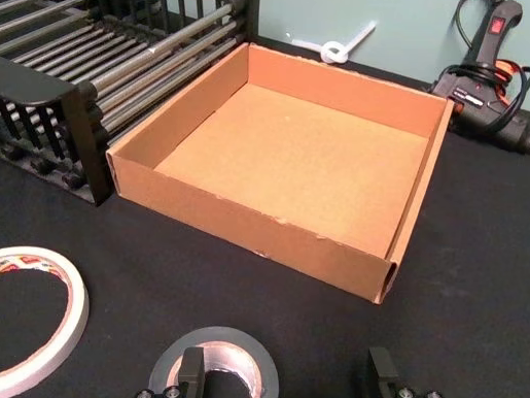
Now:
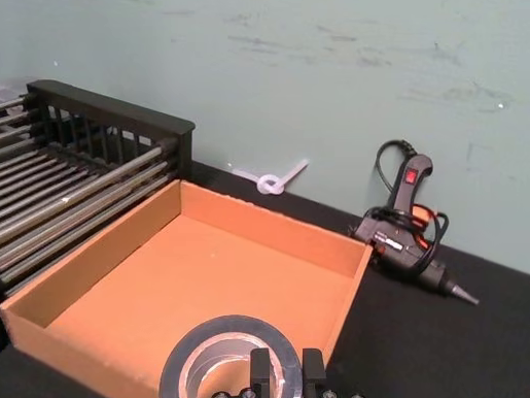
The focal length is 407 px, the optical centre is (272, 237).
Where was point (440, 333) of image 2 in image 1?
[521, 186]
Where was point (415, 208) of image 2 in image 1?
[498, 62]
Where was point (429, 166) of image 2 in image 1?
[519, 13]
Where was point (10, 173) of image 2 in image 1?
[73, 47]
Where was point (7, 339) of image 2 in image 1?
[113, 187]
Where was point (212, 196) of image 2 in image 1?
[282, 58]
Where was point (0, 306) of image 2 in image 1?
[108, 152]
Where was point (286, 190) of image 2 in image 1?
[350, 58]
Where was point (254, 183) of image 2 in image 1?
[317, 52]
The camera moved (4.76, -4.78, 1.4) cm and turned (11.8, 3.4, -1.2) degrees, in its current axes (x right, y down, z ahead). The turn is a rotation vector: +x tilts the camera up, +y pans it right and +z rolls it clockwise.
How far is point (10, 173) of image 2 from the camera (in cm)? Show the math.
In image 1: (73, 47)
Lens distortion: small
Without the rotation = (73, 47) rotated by (-11.8, -3.4, 1.2) degrees = (61, 133)
Disparity in x = 61 − 10 = 51 px
Pixels from centre = 61 − 272 = -211 px
Depth = (focal length × move right − pixels from centre × move ahead) / disparity = (407 × 4.76 − (-211) × 1.4) / 51 = (1937.32 − (-295.4)) / 51 = 2232.72 / 51 = 43.8 cm
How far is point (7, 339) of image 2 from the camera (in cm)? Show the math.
In image 1: (113, 187)
Lens distortion: small
Without the rotation = (113, 187) rotated by (-11.8, -3.4, 1.2) degrees = (86, 267)
Disparity in x = 86 − 7 = 79 px
Pixels from centre = 86 − 272 = -186 px
Depth = (focal length × move right − pixels from centre × move ahead) / disparity = (407 × 4.76 − (-186) × 1.4) / 79 = (1937.32 − (-260.4)) / 79 = 2197.72 / 79 = 27.8 cm
